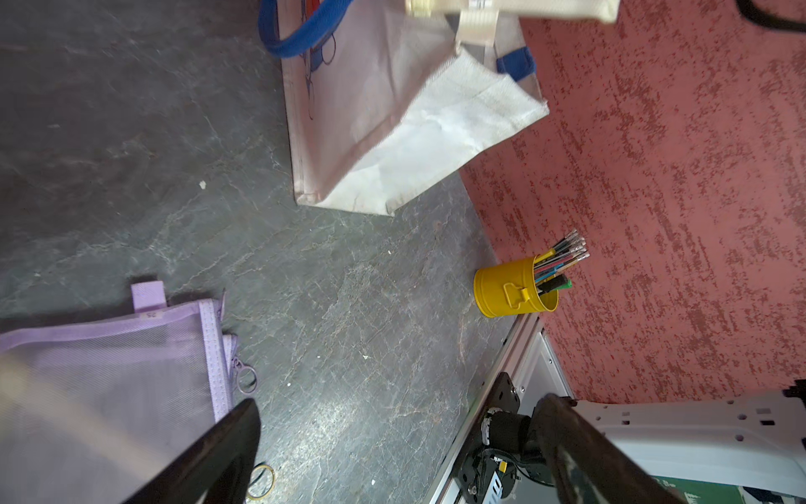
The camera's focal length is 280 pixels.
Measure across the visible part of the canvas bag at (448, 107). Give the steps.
Physical size: about 29.6 cm
Edge pixels: (286, 107), (547, 107)
Size in pixels = 547 - 286 = 261 px
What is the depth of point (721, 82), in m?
0.384
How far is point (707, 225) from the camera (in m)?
0.445
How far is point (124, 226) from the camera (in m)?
0.230
